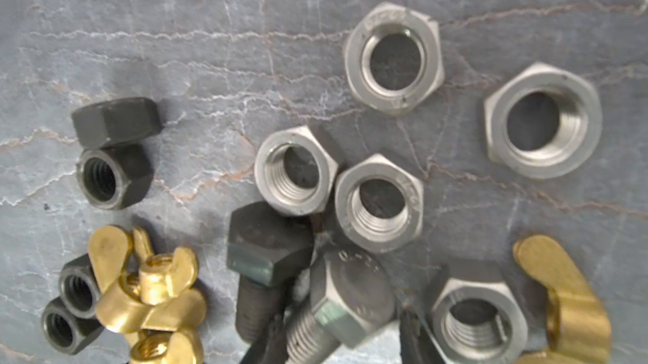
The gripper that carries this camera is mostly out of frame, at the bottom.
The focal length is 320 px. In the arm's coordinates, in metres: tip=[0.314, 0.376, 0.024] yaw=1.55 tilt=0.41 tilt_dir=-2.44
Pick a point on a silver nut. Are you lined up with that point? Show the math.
Silver nut: at (390, 18)
Spot straight below the gripper: (360, 312)
Error right in the picture: about 0.008 m
Error up in the picture: about 0.083 m
Picture right, in the arm's axes = (cos(yaw), sin(yaw)) = (cos(1.55), sin(1.55)) = (0.021, 1.000)
Picture up, in the arm's axes = (-sin(yaw), cos(yaw)) = (-1.000, 0.021)
Move = error right * picture right + error up * picture up = 0.008 * (0.021, 1.000) + 0.083 * (-1.000, 0.021) = (-0.083, 0.010) m
New position = tip + move = (0.314, 0.376) + (-0.083, 0.010) = (0.231, 0.386) m
Length of the move = sqrt((-0.083)^2 + 0.010^2) = 0.084 m
Lined up (within 0.02 m)? 0.084 >= 0.02, so no
